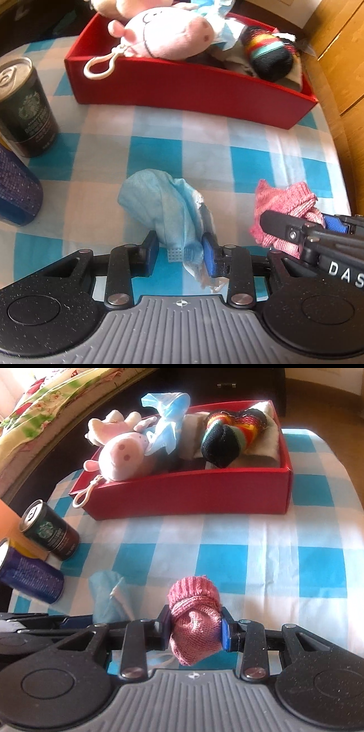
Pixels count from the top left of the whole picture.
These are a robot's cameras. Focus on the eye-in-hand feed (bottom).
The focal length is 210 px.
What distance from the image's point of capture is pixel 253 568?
20.3 cm

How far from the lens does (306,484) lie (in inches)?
8.96

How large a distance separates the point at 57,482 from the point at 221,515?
1.806ft

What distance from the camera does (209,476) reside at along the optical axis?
0.636 feet

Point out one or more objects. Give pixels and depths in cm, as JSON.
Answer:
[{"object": "dark green can", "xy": [50, 532], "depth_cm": 24.6}, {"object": "red box", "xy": [192, 494], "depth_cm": 22.3}, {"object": "blue can", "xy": [25, 574], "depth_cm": 20.3}, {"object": "pink knitted sock", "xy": [195, 620], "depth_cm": 11.1}, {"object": "desk", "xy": [276, 547], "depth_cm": 20.6}, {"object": "rolled striped sock", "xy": [225, 438], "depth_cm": 16.8}]

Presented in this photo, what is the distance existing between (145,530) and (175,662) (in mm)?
167

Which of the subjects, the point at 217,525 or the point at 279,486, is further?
the point at 217,525

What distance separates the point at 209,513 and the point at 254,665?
20.9cm

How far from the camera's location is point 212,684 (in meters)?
0.049

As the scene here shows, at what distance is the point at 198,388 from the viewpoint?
2.629ft

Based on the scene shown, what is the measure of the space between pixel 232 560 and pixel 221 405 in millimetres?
246

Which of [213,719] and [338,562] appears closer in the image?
[213,719]

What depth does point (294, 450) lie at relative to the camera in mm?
262

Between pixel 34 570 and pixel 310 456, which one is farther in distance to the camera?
pixel 310 456

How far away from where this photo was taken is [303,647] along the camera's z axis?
6.9 cm

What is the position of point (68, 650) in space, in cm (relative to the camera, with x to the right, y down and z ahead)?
(-4.5, 3.8, 6.6)

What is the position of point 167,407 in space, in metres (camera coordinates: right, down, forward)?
(-0.019, -0.169, 0.203)

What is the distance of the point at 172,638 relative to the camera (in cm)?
11.5
